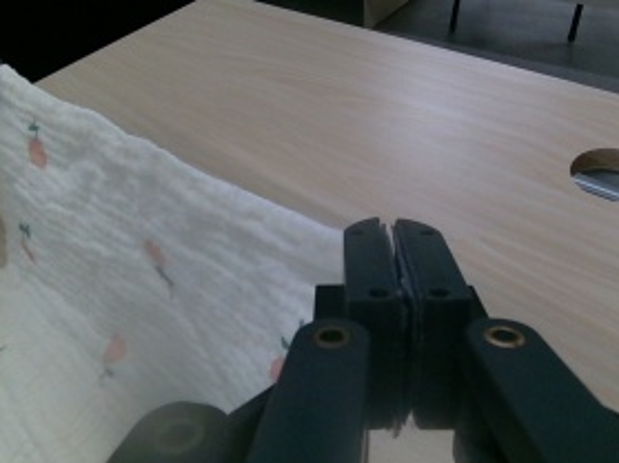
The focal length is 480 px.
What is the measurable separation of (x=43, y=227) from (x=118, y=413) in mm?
108

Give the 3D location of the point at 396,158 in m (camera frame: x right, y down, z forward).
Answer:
(0.061, -0.051, 0.333)

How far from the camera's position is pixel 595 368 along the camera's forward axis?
206mm

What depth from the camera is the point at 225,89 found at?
45.3 centimetres

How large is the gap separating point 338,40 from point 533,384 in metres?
0.467

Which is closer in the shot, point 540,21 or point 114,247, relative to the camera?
point 114,247

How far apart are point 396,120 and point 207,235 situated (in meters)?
0.219

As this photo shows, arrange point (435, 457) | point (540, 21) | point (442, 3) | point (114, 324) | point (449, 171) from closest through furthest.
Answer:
1. point (435, 457)
2. point (114, 324)
3. point (449, 171)
4. point (540, 21)
5. point (442, 3)

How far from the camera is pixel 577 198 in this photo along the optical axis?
0.896ft

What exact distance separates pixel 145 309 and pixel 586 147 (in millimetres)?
282

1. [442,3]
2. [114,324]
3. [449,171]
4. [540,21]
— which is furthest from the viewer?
[442,3]

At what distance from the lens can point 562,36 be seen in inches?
62.58

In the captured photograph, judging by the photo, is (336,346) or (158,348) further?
(158,348)

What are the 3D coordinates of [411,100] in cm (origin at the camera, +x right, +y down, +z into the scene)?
(8.1, -10.4, 37.7)

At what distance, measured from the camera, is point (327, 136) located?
36.7cm

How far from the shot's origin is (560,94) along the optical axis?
1.124ft

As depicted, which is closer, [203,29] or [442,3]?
[203,29]

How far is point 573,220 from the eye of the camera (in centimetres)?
26.3

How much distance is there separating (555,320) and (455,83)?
226 millimetres

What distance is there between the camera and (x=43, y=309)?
0.989 feet

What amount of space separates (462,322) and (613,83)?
1.611 m

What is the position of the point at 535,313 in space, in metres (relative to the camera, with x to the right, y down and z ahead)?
(0.112, 0.041, 0.231)

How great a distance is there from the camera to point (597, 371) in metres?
0.205
